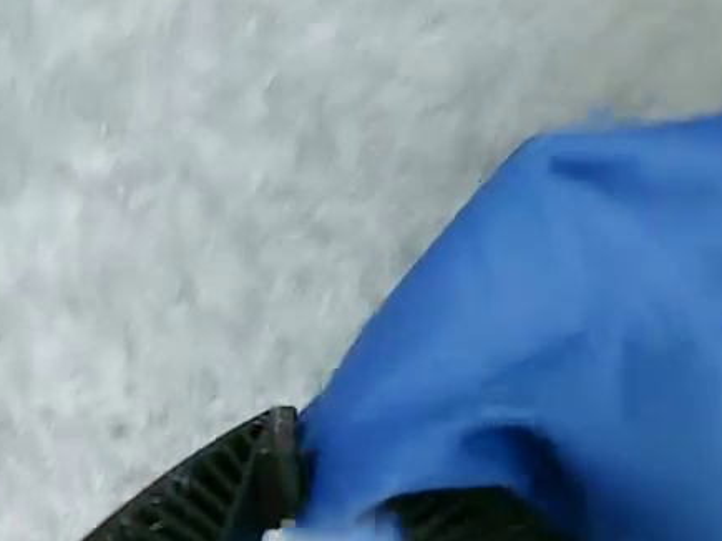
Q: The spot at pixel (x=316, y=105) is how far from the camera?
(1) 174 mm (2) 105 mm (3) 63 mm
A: (1) 174 mm
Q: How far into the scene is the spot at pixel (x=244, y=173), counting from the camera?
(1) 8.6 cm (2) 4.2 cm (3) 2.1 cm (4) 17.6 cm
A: (4) 17.6 cm
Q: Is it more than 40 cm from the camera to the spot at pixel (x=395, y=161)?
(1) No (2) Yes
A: (1) No
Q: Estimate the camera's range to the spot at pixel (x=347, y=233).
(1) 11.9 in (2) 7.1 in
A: (2) 7.1 in
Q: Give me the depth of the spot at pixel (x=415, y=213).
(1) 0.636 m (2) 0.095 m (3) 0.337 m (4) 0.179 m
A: (4) 0.179 m
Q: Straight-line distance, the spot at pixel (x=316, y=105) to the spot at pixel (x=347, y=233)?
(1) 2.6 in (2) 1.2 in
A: (2) 1.2 in
